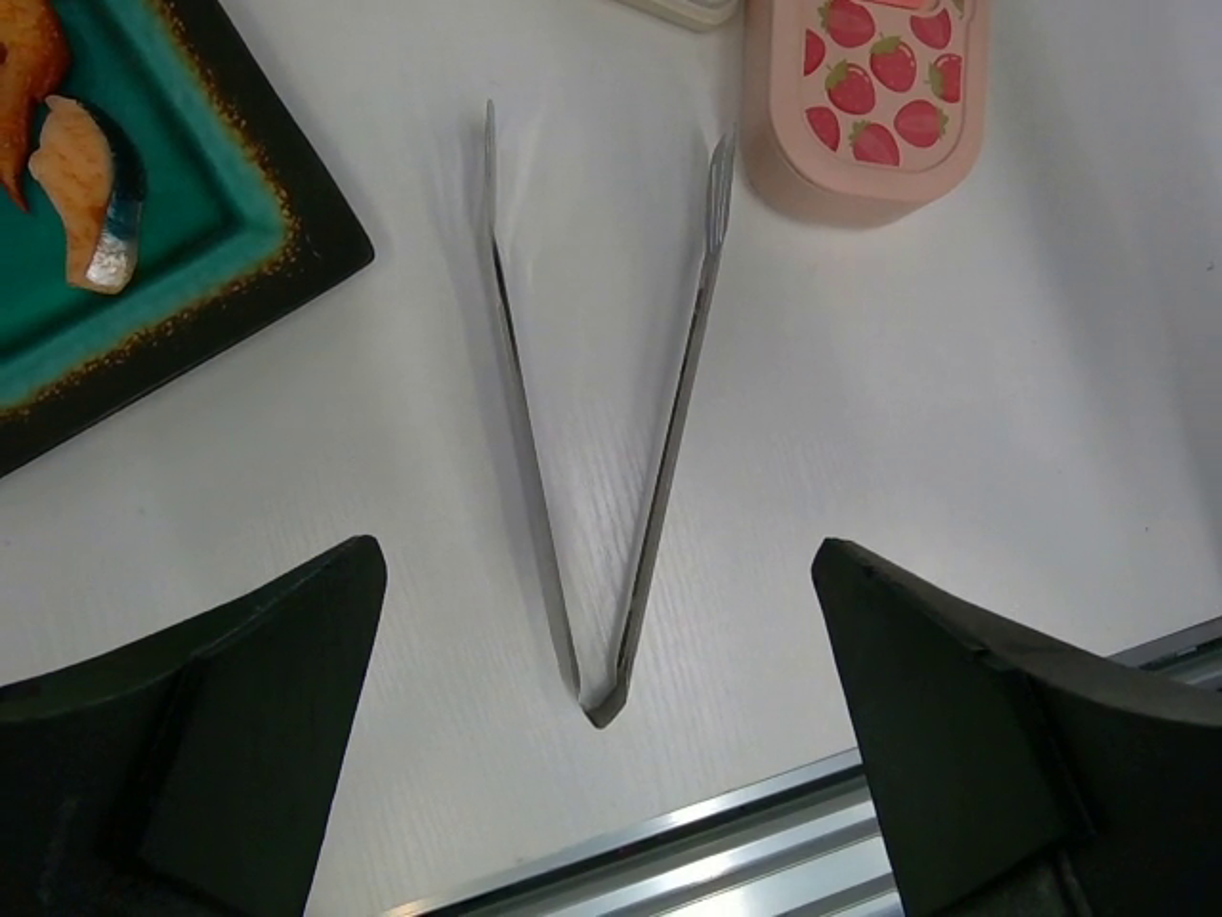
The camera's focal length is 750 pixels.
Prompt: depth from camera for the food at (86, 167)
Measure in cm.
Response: Approximately 29.3 centimeters.

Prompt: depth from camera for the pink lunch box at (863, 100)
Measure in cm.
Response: Approximately 32.0 centimeters.

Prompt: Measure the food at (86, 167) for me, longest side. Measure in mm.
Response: Approximately 74 millimeters.

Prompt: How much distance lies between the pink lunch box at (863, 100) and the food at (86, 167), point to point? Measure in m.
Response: Approximately 0.322 meters.

